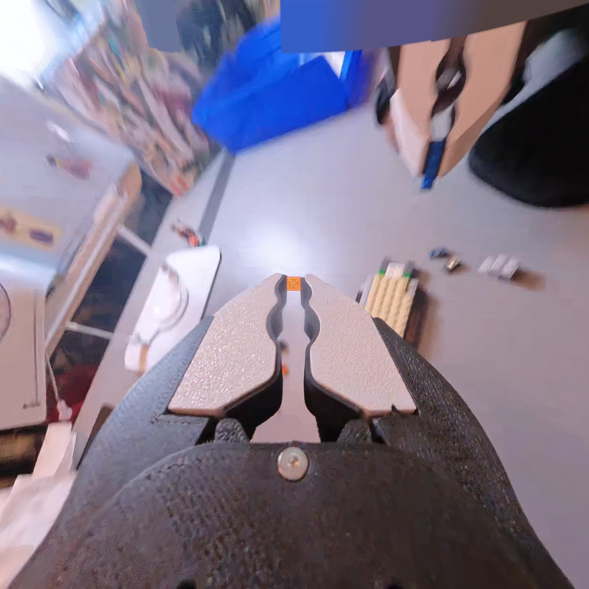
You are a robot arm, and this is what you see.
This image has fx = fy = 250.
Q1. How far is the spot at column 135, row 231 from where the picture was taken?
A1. 1.263 m

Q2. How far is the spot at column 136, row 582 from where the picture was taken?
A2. 0.036 m

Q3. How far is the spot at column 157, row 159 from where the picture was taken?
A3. 0.524 m

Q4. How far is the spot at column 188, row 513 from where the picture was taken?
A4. 0.043 m

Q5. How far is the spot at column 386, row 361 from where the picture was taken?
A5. 0.078 m

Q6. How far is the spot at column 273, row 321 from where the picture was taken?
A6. 0.098 m

